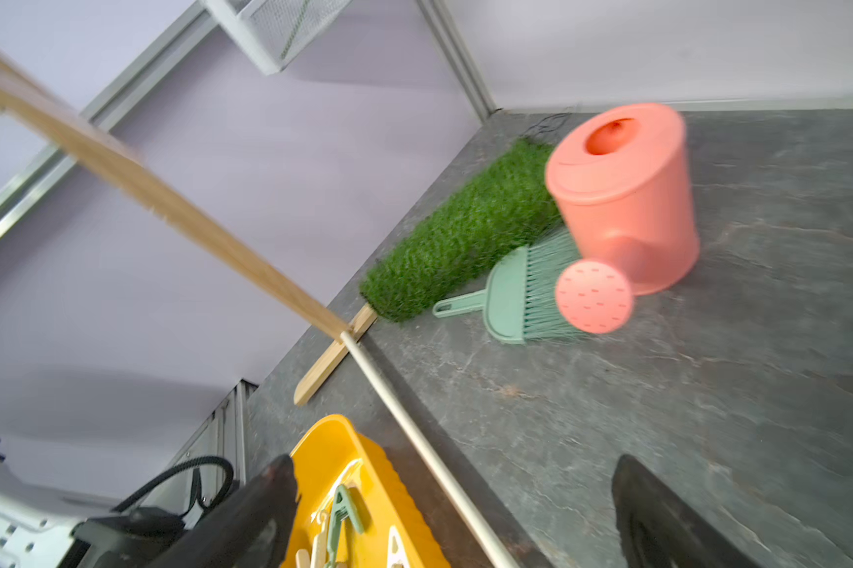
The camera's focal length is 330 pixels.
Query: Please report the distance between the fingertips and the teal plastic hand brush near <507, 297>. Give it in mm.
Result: ~285 millimeters
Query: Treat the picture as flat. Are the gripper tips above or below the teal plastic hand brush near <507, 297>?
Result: below
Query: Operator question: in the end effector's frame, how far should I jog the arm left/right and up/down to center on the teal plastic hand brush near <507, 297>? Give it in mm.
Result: right 61 millimeters and down 86 millimeters
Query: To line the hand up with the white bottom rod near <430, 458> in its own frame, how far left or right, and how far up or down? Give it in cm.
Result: left 2.0 centimeters and down 17.5 centimeters
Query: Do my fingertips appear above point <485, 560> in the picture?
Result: yes
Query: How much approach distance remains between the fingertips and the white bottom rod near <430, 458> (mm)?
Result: ~142 millimeters
